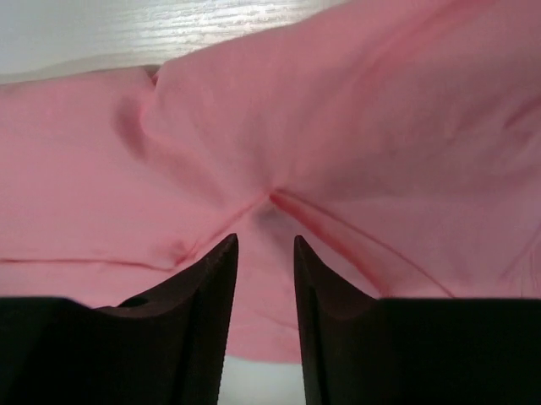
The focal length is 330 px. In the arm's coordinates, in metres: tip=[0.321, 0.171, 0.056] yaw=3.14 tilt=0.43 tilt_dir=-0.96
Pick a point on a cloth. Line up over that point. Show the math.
Cloth: at (368, 128)
Spot straight below the gripper: (283, 206)
Offset right in the image: about 0.039 m
Offset up in the image: about 0.044 m
Image right, in the arm's axes = (cos(yaw), sin(yaw)) = (cos(3.14), sin(3.14)) = (-1.000, 0.002)
Image up, in the arm's axes = (-sin(yaw), cos(yaw)) = (-0.002, -1.000)
Move = offset right * image right + offset up * image up = 0.039 * (-1.000, 0.002) + 0.044 * (-0.002, -1.000) = (-0.039, -0.044) m
New position = tip + move = (0.321, 0.171) + (-0.039, -0.044) = (0.282, 0.127) m
Length of the move = sqrt((-0.039)^2 + (-0.044)^2) = 0.059 m
Lined up already (within 0.02 m)? 0.059 >= 0.02, so no
